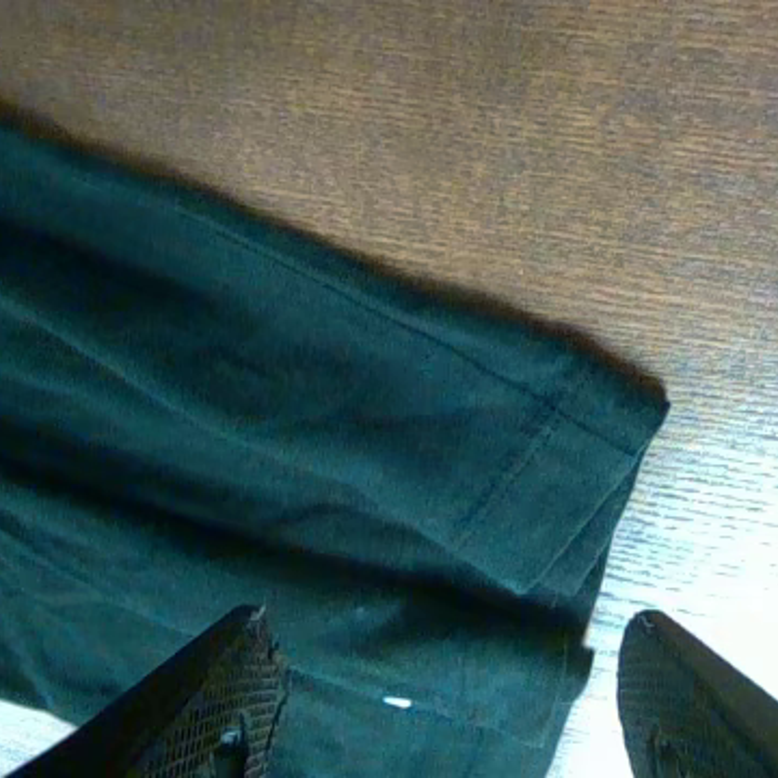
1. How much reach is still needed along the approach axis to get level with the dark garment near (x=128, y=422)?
Looks like 11.0 cm.
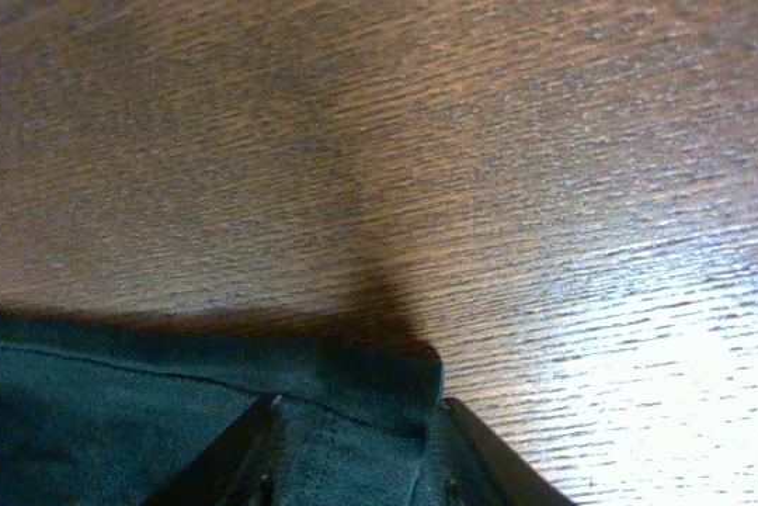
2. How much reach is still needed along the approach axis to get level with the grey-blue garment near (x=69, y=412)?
Looks like 2.1 cm.
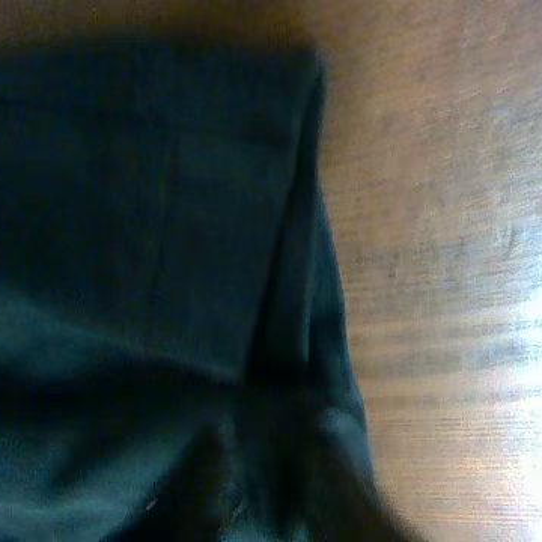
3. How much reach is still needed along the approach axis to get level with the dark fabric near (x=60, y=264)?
Looks like 2.5 cm.
